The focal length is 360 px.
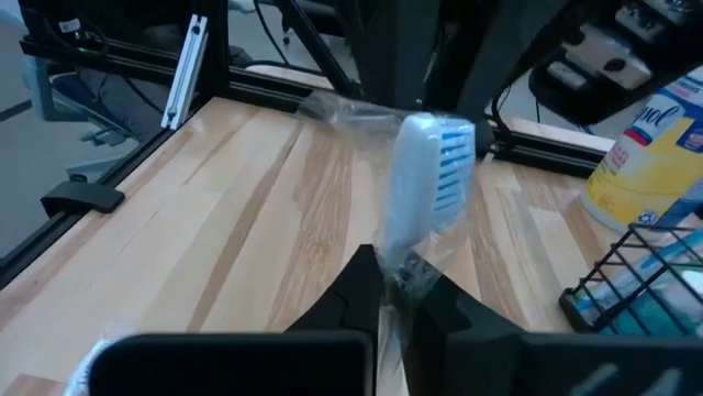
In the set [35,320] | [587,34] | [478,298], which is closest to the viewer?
[587,34]

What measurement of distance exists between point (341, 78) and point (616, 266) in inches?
15.12

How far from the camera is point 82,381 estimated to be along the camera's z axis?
20.7 centimetres

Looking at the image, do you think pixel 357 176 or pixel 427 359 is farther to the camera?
pixel 357 176

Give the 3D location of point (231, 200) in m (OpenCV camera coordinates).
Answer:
(-0.123, 0.002, 0.363)

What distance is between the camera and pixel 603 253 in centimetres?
40.5

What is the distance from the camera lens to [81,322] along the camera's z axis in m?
0.243

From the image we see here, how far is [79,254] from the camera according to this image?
11.14 inches

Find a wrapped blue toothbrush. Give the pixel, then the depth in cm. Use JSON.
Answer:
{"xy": [426, 176], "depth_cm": 7.6}

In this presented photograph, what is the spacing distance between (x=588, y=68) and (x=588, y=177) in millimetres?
463

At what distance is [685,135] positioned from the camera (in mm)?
364

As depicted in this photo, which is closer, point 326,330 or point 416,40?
point 326,330

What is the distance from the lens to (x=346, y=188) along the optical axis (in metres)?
0.415

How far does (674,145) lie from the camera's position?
14.68 inches

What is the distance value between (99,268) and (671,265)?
430 millimetres

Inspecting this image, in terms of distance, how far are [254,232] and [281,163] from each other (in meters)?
0.121

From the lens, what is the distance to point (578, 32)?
5.14 inches

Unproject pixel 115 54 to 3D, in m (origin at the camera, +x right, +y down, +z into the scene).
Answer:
(-0.367, -0.225, 0.549)
